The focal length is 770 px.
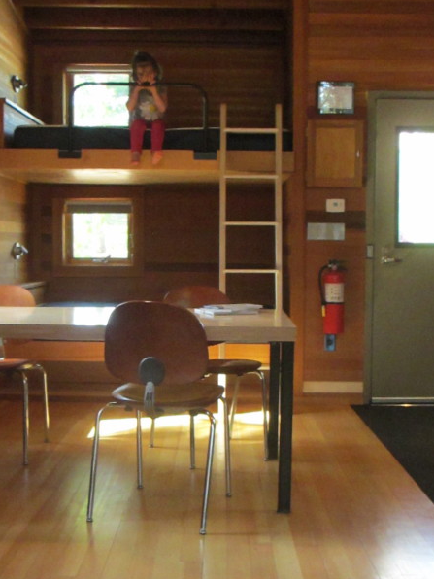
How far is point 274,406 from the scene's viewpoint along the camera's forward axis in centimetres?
362

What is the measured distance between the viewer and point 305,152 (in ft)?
17.1

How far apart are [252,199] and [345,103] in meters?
1.75

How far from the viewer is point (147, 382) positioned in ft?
8.93

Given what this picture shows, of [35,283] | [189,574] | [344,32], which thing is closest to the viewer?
[189,574]

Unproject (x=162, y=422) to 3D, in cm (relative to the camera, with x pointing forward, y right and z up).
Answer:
(448, -32, -78)

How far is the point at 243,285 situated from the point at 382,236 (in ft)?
6.06

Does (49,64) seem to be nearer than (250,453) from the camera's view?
No

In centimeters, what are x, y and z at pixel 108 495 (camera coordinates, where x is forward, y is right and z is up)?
(313, -45, -85)

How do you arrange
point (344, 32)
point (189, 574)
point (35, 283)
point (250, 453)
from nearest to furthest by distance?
point (189, 574)
point (250, 453)
point (344, 32)
point (35, 283)

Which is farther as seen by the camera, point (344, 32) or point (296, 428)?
point (344, 32)

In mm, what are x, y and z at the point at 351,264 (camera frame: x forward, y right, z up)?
(5231, 914, 165)

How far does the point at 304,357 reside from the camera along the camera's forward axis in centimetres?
527

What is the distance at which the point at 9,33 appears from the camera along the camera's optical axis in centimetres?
601

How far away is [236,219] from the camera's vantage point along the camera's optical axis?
22.2ft

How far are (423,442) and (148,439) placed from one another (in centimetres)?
149

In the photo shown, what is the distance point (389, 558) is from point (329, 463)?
1146mm

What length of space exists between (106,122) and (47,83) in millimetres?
638

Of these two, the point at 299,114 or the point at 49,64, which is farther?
the point at 49,64

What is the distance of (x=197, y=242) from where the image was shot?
683 cm

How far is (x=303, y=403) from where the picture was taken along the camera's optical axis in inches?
200

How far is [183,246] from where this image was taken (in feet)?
22.4

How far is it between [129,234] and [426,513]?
440 cm
